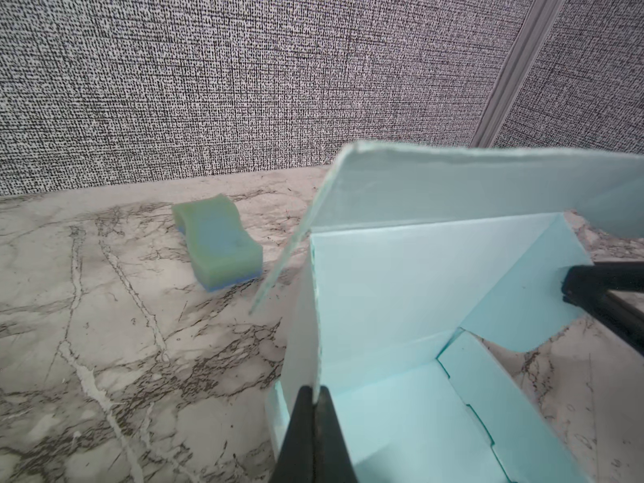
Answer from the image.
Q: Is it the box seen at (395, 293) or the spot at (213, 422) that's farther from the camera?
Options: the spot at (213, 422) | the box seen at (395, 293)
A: the spot at (213, 422)
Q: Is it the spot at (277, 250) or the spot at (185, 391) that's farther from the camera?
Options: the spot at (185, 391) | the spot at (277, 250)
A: the spot at (277, 250)
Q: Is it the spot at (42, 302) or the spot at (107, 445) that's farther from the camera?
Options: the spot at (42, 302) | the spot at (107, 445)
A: the spot at (42, 302)
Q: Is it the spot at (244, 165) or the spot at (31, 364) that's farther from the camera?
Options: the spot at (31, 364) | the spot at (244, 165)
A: the spot at (244, 165)
